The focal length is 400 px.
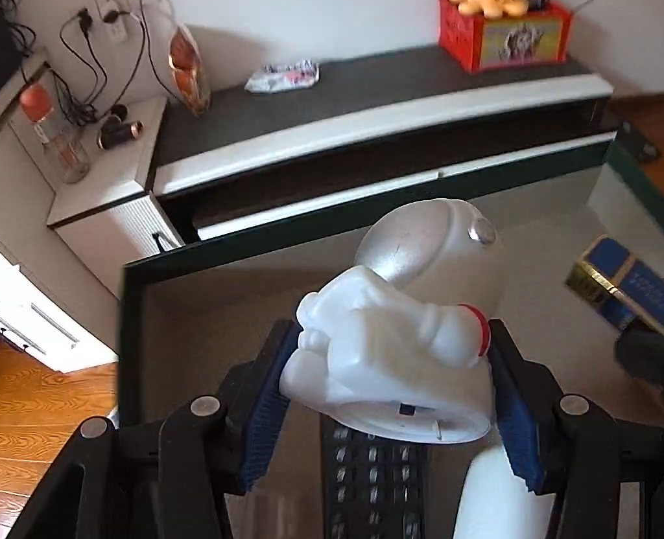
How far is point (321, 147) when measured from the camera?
78.5cm

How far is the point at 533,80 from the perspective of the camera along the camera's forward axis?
826 mm

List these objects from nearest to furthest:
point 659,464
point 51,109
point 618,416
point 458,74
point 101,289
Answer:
1. point 659,464
2. point 618,416
3. point 51,109
4. point 458,74
5. point 101,289

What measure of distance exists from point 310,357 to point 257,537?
0.108m

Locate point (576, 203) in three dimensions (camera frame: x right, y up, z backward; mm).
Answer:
(151, 39, -213)

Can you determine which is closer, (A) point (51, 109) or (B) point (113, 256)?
(A) point (51, 109)

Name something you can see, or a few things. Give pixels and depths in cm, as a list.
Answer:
- black remote (376, 512): 13.8 cm
- blue box (622, 285): 9.8 cm
- low black-and-white cabinet (369, 123): 80.0 cm
- open green-rimmed box (133, 317): 17.4 cm
- white adapter (499, 525): 10.3 cm

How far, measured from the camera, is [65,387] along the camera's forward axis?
39.41 inches

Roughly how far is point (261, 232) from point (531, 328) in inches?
5.63

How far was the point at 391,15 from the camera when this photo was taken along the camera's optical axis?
91.0 cm

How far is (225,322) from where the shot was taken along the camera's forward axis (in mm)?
213

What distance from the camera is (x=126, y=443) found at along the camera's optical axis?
74mm

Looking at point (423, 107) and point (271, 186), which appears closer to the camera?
point (423, 107)

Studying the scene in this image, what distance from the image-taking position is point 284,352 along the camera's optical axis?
0.100 meters

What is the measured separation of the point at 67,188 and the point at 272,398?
986mm

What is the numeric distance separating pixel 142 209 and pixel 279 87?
450mm

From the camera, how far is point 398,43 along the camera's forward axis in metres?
0.982

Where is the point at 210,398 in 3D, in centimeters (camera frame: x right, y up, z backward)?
(-2.8, -2.9, -8.4)
